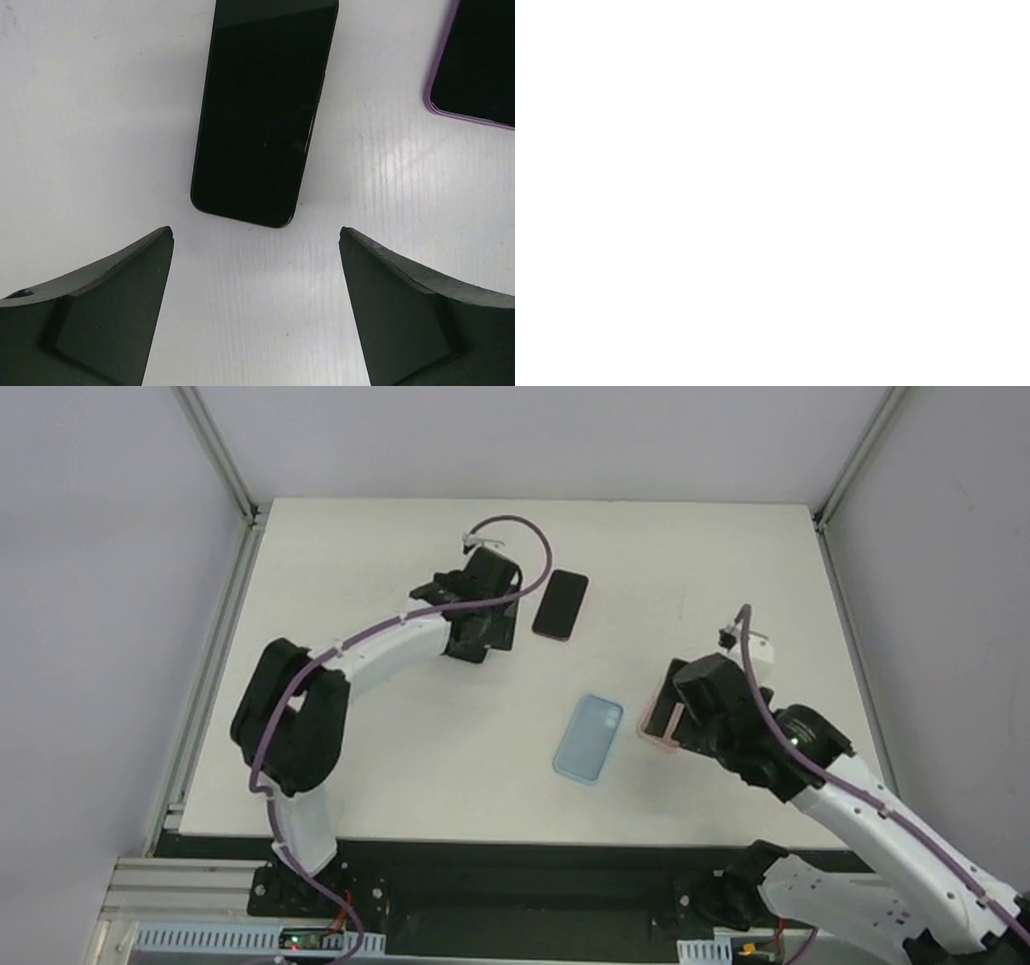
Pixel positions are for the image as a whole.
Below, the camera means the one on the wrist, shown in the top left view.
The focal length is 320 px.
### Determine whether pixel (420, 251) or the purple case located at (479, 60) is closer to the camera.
the purple case located at (479, 60)

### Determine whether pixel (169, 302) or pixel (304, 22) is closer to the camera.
pixel (304, 22)

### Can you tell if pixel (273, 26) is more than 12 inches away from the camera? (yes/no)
no

